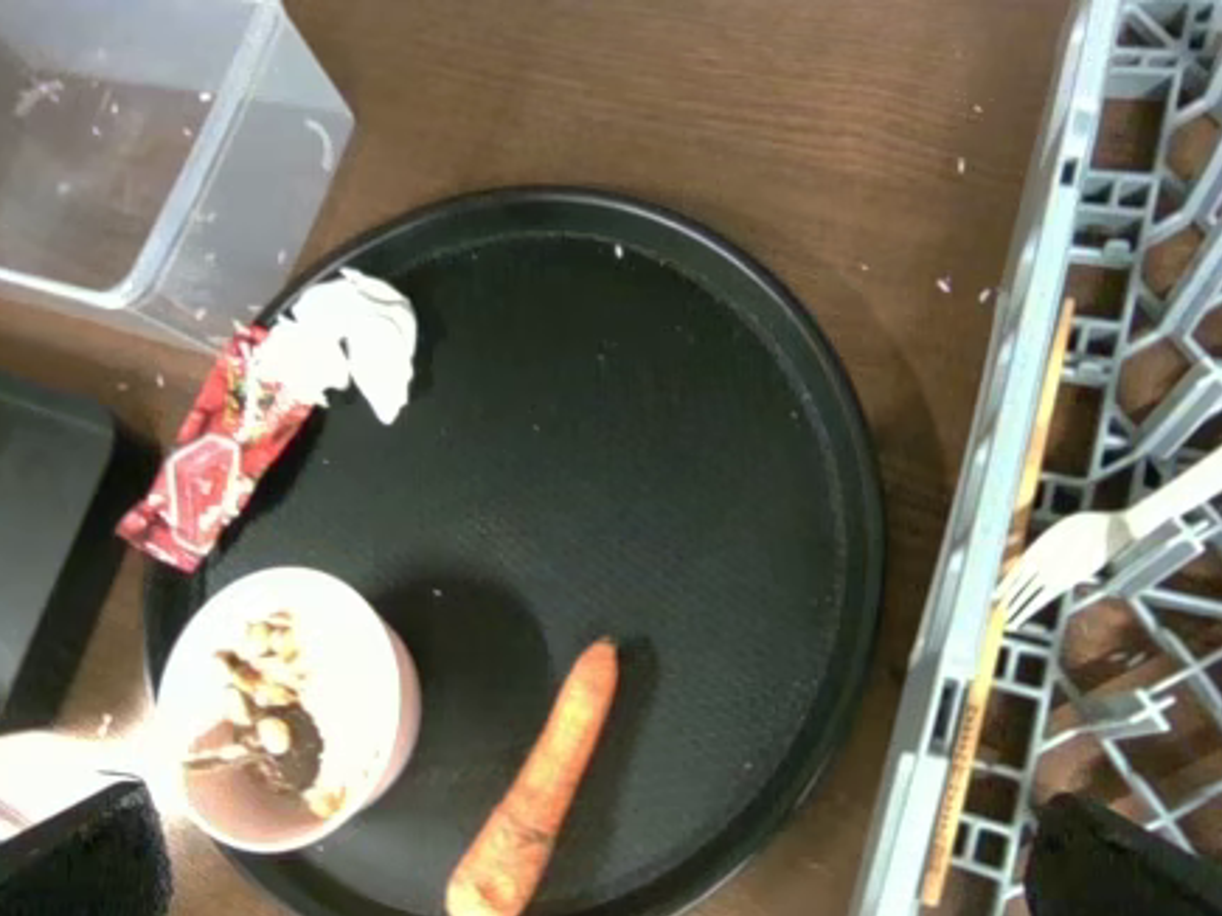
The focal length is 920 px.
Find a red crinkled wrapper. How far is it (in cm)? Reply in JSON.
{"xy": [203, 490], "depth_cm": 46.1}
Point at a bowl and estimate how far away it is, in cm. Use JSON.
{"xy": [358, 698], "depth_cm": 40.2}
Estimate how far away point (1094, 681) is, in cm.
34.4
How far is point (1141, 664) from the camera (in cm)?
33.9
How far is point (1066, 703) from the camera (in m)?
0.342
